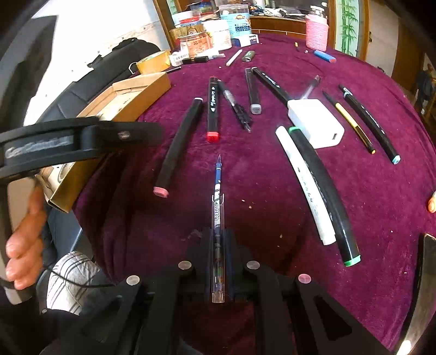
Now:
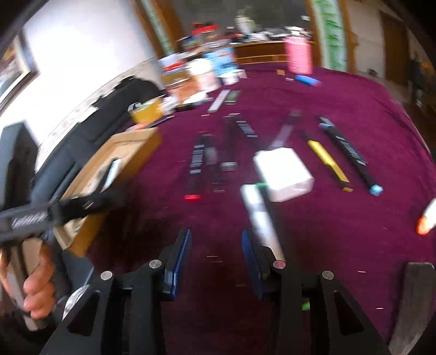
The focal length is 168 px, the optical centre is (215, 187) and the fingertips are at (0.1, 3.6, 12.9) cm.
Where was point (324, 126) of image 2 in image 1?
[346, 93]
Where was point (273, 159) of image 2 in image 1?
[306, 107]
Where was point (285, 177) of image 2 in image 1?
[321, 125]
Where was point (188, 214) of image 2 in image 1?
[207, 153]
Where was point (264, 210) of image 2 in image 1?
[302, 153]
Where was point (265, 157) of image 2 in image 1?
[298, 104]
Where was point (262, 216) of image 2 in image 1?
[300, 158]
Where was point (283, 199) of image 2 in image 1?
[316, 146]
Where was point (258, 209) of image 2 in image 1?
[296, 151]
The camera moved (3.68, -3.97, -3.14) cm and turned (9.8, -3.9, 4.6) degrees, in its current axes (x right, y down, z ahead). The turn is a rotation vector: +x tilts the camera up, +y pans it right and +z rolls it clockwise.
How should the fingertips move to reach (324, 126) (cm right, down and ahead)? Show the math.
Same point in image 1: (346, 93)
Lens distortion: too large to triangulate
Estimated depth: about 23.0 cm
Right of the camera: about 18.8 cm
Down from the camera: about -10.6 cm
From the fingertips = (right, down, depth) - fingertips = (18.8, -10.6, 23.0) - (0.1, 3.6, 12.9) = (18.7, -14.2, 10.1) cm
Between the fingers? no
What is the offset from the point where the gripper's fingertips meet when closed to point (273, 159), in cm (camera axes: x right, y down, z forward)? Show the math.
Same point in image 1: (306, 107)
Lens distortion: too large to triangulate
Estimated depth: about 19.3 cm
Right of the camera: about 7.1 cm
Down from the camera: about -3.4 cm
From the fingertips = (right, down, depth) - fingertips = (7.1, -3.4, 19.3) - (0.1, 3.6, 12.9) = (7.0, -7.0, 6.4) cm
Between the fingers? no
